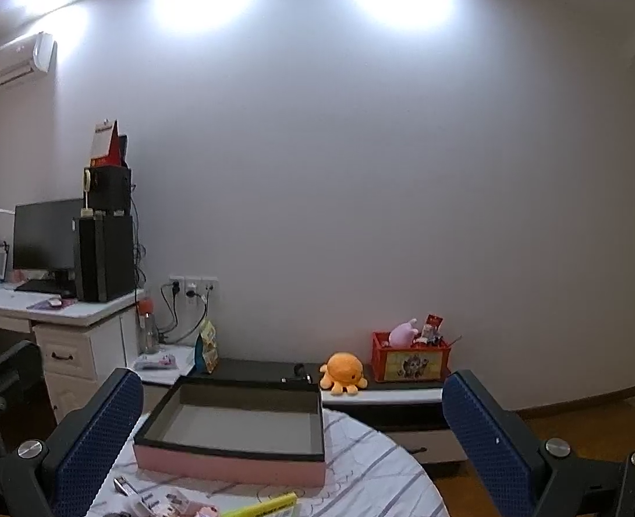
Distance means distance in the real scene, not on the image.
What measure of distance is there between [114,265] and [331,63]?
1370 millimetres

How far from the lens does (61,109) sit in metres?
1.550

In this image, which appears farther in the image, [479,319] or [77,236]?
[479,319]

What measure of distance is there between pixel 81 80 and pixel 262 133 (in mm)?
1167

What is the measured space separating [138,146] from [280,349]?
4.047 feet

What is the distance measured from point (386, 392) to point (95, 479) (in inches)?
55.85

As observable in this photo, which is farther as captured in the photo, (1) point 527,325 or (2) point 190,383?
(1) point 527,325

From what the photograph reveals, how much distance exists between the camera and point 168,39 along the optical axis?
1.526 metres

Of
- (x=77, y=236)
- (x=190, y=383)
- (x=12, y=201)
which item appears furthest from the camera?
(x=12, y=201)

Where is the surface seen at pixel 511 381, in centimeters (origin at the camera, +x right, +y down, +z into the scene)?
(109.0, 66.5, 170.3)

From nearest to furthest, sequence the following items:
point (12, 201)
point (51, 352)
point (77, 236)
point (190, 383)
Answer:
point (190, 383) → point (51, 352) → point (77, 236) → point (12, 201)

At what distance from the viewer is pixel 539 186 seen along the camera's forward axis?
1616mm

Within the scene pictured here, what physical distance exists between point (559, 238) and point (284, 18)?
1841 mm

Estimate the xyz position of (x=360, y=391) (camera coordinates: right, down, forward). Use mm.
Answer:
(179, 533, 1368)

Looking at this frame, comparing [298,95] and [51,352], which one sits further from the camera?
[298,95]

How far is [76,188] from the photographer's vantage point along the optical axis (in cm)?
159.0

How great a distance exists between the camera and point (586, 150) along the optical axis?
1596 millimetres

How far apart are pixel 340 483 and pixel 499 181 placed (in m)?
1.630

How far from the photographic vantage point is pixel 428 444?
4.239ft

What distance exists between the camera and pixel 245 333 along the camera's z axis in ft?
5.452

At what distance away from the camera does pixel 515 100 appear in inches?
61.91

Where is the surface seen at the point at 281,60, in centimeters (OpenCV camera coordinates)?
(-15.8, -96.2, 154.8)

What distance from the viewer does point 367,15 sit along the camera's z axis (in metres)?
1.526
